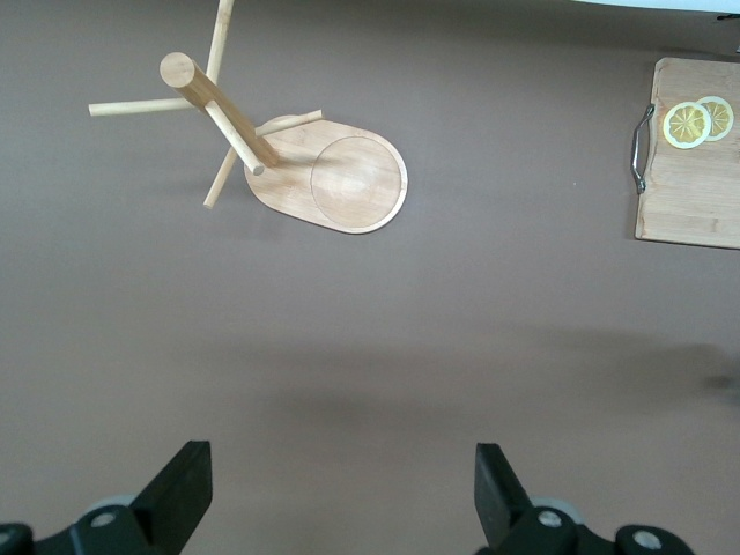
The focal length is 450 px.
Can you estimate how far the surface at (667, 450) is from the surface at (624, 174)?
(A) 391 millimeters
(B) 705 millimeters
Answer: A
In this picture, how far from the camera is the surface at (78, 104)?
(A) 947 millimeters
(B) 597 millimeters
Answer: B
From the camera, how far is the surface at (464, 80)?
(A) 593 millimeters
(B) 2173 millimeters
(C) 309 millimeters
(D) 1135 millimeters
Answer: A
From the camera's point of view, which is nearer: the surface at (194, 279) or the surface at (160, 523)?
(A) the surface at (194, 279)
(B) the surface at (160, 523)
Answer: B
